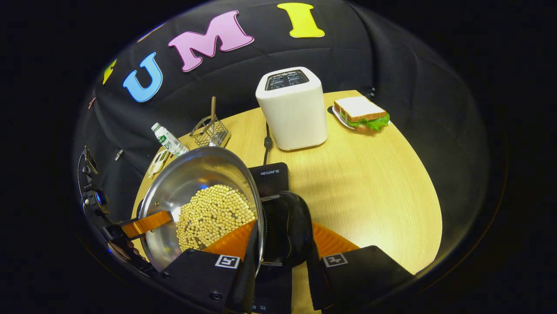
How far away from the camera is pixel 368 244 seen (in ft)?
0.489

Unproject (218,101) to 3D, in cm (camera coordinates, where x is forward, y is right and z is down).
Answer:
(63.1, -32.1, -35.7)

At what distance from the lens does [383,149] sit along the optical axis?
0.807 feet

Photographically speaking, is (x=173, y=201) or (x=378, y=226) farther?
(x=173, y=201)

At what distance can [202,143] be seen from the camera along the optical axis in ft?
1.366

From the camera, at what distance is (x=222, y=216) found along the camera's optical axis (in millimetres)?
191

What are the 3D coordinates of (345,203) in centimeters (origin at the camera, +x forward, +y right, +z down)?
(21.2, 11.5, 8.4)

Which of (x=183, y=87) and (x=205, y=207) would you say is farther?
(x=183, y=87)

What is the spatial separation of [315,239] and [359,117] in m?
0.291

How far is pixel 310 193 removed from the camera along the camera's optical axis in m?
0.247

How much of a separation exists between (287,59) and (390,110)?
2.098 feet

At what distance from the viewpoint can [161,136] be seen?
0.380 m

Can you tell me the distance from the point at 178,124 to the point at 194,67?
420 millimetres

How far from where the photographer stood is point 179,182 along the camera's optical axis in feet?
0.743

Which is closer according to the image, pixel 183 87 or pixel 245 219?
pixel 245 219

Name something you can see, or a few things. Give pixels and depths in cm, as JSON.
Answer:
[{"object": "cooktop", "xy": [270, 176], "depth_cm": 24.0}]

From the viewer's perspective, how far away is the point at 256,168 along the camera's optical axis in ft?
0.856

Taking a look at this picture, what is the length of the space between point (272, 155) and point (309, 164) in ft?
0.317
